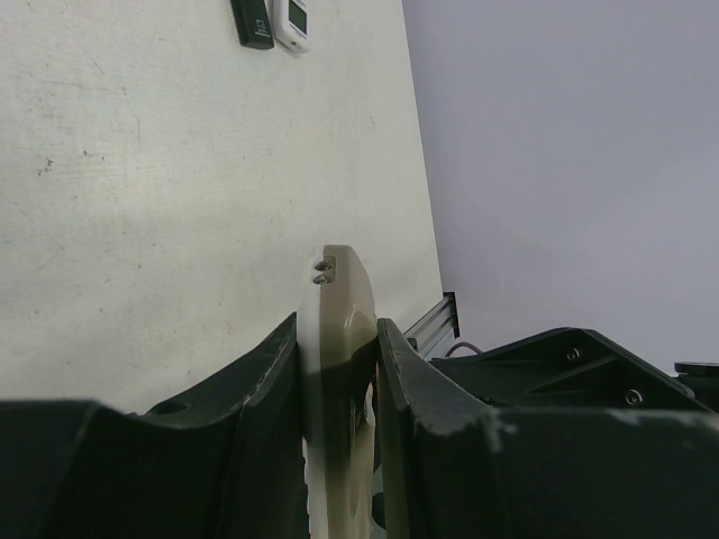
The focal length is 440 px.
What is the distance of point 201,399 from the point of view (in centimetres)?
7.8

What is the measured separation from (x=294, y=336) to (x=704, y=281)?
2.515 feet

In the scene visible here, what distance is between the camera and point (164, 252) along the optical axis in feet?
1.059

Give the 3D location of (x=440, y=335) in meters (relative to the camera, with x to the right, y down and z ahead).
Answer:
(0.151, 0.109, 0.798)

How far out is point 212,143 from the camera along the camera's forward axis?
0.368 metres

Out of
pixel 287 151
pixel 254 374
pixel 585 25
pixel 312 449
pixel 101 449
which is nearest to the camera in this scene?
pixel 101 449

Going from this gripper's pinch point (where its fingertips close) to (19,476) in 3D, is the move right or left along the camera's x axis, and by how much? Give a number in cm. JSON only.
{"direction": "left", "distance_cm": 1.8}

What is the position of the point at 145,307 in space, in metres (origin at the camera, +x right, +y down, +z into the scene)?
(-0.148, 0.023, 0.308)

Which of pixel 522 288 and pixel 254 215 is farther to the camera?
pixel 522 288

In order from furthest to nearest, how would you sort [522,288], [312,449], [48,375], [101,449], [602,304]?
[522,288] → [602,304] → [48,375] → [312,449] → [101,449]

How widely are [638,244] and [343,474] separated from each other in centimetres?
72.0

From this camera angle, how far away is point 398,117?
69.9 cm

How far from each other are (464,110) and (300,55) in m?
0.377

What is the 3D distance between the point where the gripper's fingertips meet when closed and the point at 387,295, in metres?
0.484

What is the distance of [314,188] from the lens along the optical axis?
49.0 cm

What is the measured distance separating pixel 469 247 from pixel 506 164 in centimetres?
16.0

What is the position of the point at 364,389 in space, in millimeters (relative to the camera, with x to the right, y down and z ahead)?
(2, 35, 134)

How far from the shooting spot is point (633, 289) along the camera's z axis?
2.319ft

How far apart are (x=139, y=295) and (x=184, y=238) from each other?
58mm

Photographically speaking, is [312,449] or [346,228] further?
[346,228]

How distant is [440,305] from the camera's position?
80.2 cm

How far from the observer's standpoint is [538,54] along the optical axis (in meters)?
0.689

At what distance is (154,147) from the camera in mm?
320

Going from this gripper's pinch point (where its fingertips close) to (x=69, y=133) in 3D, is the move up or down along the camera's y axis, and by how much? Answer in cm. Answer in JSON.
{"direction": "up", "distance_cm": 10.4}

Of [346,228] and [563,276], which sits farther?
[563,276]

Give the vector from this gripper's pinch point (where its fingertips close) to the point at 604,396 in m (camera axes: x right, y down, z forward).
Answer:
(0.104, 0.032, 0.026)

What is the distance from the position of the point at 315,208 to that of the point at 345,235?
0.223 feet
